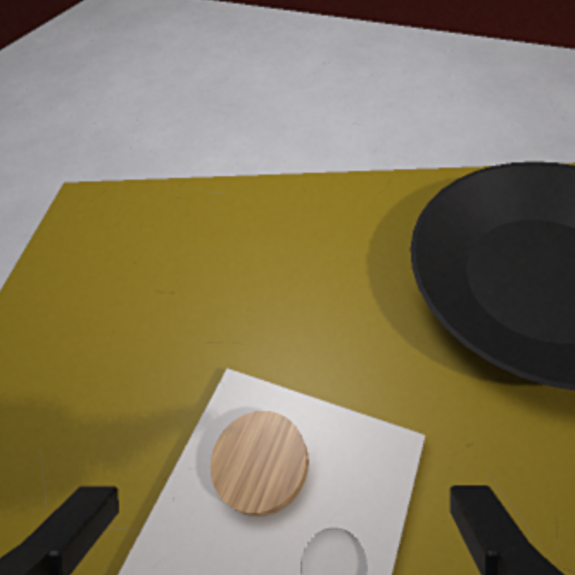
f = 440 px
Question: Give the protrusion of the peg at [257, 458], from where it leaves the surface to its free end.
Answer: 0.010 m

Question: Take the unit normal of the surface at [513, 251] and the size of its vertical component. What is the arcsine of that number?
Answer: 90°

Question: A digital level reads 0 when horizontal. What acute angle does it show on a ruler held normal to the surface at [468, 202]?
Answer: 56°

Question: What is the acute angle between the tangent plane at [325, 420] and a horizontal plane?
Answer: 0°

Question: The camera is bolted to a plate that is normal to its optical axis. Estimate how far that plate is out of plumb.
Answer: 54°

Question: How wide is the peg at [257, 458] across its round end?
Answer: 0.046 m

